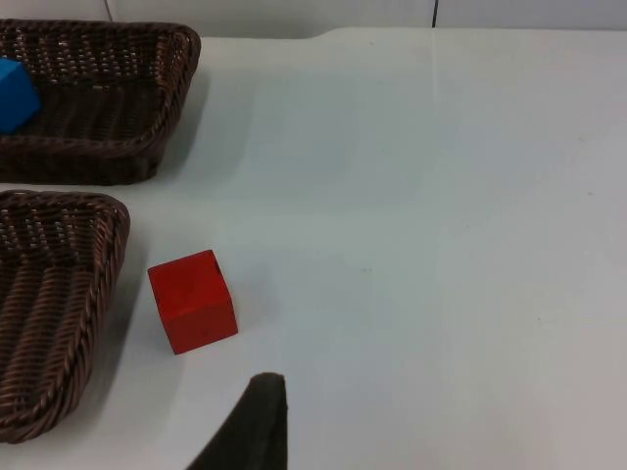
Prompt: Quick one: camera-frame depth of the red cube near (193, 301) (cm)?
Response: 41.0 centimeters.

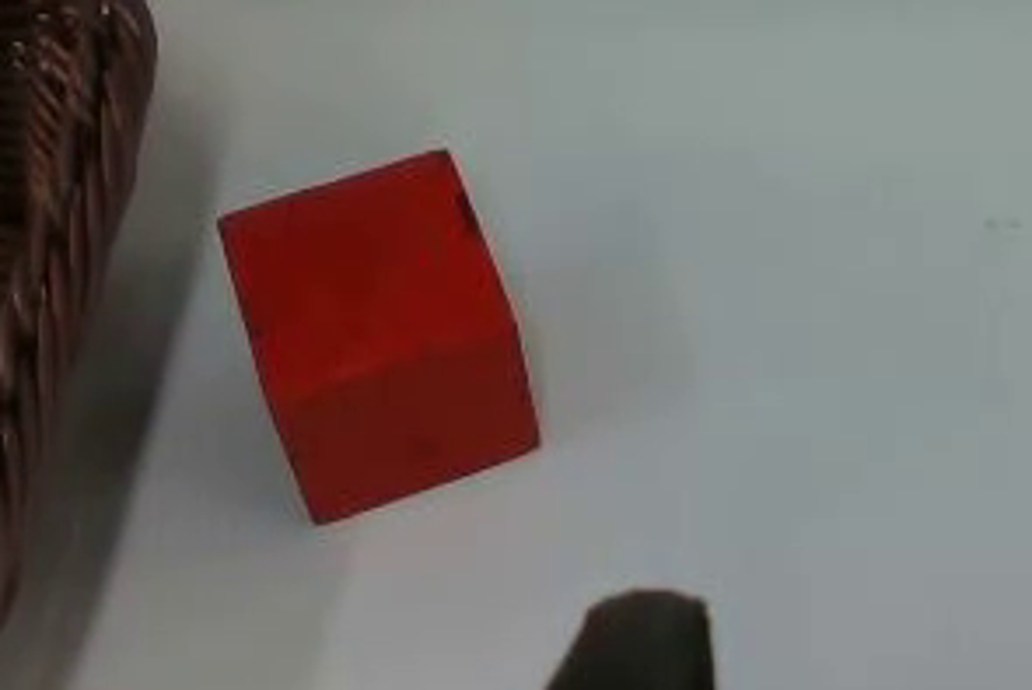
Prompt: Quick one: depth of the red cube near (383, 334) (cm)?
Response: 41.0 centimeters.

